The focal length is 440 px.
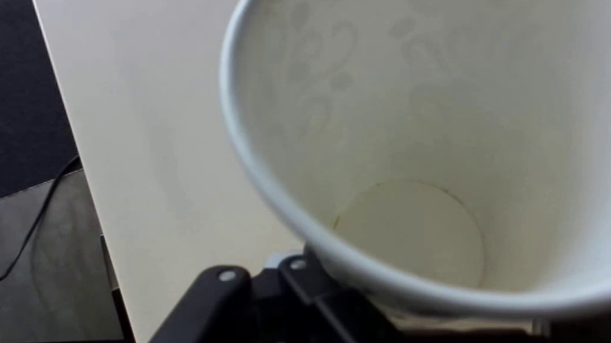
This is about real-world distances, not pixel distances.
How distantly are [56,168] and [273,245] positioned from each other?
45.17 inches

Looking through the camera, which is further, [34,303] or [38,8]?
[34,303]

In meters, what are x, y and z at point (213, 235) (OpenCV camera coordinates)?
(-0.048, 0.034, 0.233)

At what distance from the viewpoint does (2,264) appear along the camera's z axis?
3.639ft

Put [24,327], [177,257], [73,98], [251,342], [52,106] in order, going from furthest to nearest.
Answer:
[52,106], [24,327], [73,98], [177,257], [251,342]

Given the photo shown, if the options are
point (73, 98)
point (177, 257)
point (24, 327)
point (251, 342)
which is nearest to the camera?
point (251, 342)

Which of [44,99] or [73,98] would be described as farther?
[44,99]

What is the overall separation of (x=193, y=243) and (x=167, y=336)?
14.2 cm

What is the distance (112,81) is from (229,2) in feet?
0.287

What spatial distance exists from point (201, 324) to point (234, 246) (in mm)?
136

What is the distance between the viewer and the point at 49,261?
1.115 m

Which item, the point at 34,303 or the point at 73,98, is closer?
the point at 73,98

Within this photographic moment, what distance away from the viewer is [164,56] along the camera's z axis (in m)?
0.270

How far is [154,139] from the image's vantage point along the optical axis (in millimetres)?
252

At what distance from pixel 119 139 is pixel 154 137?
19 millimetres

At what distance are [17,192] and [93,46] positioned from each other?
109.3 centimetres

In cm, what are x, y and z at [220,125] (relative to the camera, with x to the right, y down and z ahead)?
(-4.9, -2.6, 25.5)

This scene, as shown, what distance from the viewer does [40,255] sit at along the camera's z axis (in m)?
1.119

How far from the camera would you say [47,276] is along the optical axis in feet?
3.622

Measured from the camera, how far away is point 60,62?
0.268 m

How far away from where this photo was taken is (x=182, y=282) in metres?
0.225

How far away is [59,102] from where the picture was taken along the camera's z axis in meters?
1.242

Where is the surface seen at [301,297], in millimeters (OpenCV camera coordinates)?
(-1, 29, 102)
